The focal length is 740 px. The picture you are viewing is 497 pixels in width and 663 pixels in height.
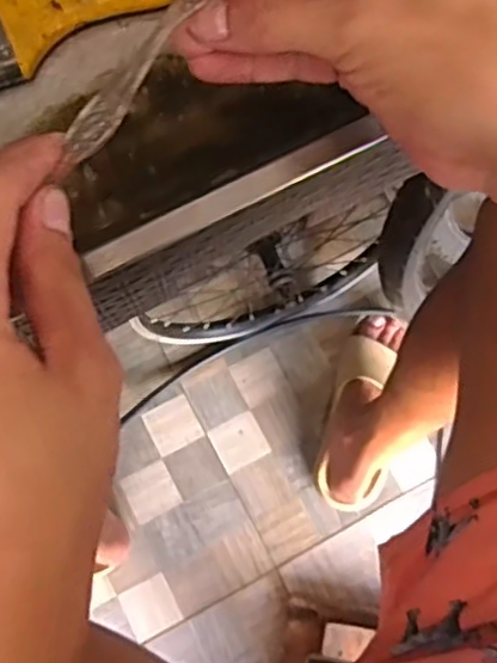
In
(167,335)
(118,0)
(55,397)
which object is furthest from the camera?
(167,335)

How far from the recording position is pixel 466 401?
591 millimetres

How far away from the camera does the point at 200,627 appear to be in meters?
0.99

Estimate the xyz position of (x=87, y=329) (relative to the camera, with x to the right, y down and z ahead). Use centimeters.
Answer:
(-5.2, -0.1, 24.1)

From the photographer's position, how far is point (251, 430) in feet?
3.45

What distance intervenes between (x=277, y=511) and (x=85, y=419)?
0.84 m

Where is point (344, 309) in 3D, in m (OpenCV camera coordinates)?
(0.139, -0.032, 1.074)

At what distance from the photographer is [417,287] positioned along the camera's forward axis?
87.0 centimetres

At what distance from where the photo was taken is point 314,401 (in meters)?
1.07

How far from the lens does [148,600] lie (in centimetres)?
101.1

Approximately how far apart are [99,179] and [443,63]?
177 mm

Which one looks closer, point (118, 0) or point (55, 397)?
point (55, 397)

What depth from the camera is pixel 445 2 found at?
23.8 cm

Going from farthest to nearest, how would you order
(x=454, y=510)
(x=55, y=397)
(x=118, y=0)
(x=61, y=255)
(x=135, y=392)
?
(x=135, y=392) > (x=454, y=510) > (x=118, y=0) > (x=61, y=255) > (x=55, y=397)

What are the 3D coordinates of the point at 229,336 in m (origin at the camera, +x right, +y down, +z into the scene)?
(-0.026, 0.006, 1.043)

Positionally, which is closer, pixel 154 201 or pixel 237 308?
pixel 154 201

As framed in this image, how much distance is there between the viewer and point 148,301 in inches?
15.80

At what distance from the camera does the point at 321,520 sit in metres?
1.04

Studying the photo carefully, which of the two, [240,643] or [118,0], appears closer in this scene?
[118,0]

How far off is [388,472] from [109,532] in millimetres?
387

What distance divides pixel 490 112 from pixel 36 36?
216 mm

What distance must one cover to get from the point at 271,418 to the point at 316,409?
0.213ft

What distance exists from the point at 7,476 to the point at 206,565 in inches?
33.52
